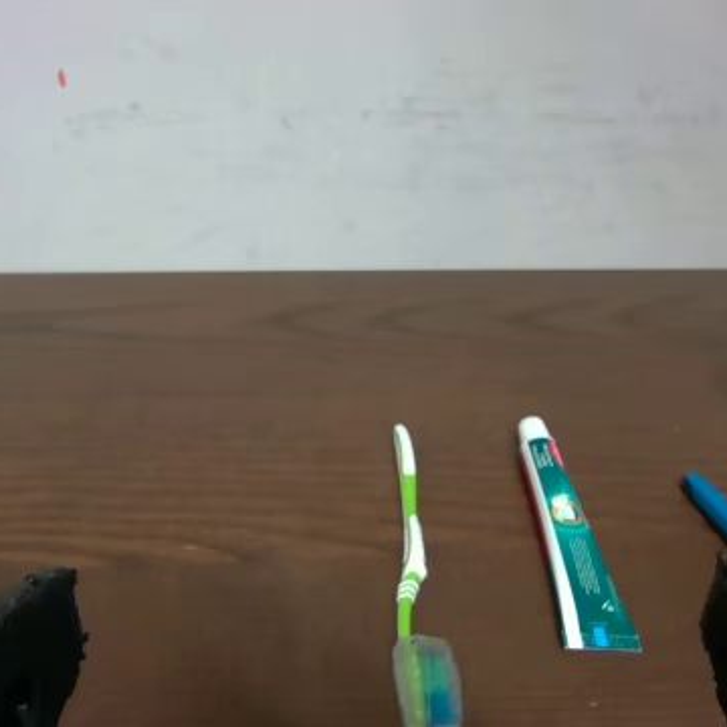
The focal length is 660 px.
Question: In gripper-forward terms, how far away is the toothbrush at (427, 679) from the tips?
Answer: 102 mm

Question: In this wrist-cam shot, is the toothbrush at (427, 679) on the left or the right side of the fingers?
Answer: right

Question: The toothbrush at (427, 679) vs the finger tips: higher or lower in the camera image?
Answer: lower

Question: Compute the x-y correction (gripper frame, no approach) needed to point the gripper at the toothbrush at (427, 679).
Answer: 19 mm to the right / 147 mm down

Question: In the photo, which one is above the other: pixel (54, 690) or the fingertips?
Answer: the fingertips

